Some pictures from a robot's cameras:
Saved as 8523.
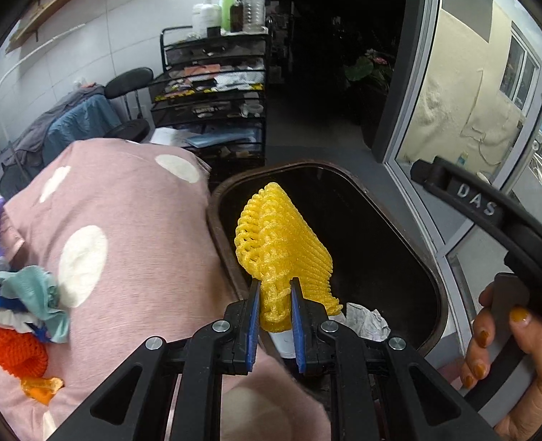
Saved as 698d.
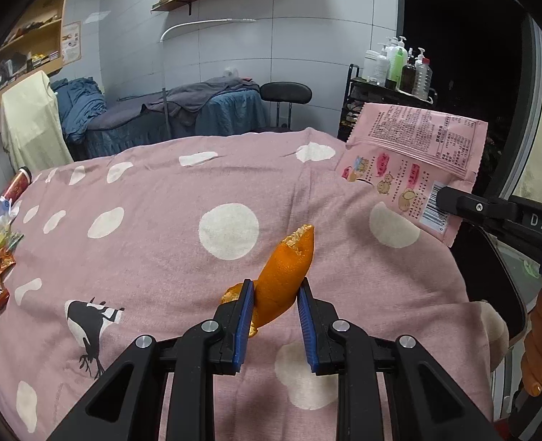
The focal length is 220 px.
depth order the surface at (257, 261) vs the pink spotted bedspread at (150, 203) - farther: the pink spotted bedspread at (150, 203)
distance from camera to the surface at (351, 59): 0.950 m
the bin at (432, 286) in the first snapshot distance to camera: 0.196 m
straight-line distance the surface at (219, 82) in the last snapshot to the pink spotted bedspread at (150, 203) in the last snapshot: 0.997 m
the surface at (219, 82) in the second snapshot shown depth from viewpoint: 0.978 m
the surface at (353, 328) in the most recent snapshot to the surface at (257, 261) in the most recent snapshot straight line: 0.168 m
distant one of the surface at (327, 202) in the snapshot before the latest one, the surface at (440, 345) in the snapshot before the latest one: the surface at (440, 345) in the snapshot before the latest one
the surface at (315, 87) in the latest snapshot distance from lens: 1.146 m
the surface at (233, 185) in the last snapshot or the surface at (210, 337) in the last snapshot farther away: the surface at (233, 185) in the last snapshot
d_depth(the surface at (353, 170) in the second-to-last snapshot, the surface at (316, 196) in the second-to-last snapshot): 1.048 m
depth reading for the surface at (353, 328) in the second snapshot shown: 0.072 m
